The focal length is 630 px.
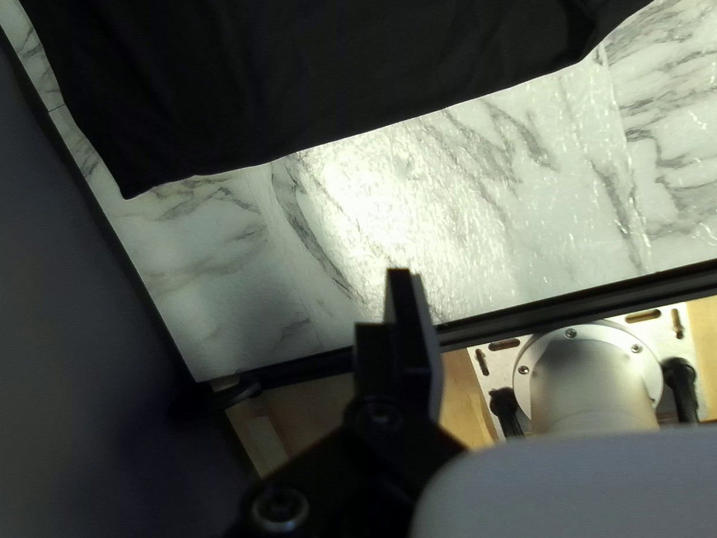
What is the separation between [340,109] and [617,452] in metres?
0.477

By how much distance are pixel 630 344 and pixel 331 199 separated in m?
0.289

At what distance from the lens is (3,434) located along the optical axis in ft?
1.588

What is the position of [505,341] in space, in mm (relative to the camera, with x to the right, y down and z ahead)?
(135, 67, 587)

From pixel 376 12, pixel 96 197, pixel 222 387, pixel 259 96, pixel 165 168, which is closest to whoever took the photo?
pixel 376 12

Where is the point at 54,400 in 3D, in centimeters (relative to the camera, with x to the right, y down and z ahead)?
(-26.6, 11.5, 53.7)

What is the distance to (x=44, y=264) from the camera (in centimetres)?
56.7

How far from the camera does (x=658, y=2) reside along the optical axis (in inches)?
17.86

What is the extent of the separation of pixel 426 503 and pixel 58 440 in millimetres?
539

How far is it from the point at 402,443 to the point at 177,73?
1.671 ft

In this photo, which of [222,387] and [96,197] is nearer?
[96,197]

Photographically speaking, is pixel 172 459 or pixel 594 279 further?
pixel 172 459

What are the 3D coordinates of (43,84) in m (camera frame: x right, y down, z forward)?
(-0.287, -0.168, 0.571)

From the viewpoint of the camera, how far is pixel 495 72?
0.490 metres

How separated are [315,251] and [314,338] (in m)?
0.093

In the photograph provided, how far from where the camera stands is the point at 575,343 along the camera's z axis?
1.783 feet

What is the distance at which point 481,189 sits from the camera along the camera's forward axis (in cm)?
53.2

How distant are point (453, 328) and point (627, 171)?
0.197 meters

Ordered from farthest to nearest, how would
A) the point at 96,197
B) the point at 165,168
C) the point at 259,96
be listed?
1. the point at 96,197
2. the point at 165,168
3. the point at 259,96

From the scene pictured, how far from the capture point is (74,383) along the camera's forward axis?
0.561 m

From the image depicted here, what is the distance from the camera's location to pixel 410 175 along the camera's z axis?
54.0 centimetres

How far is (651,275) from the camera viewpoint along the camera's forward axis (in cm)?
53.2

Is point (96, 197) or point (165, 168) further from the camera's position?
point (96, 197)
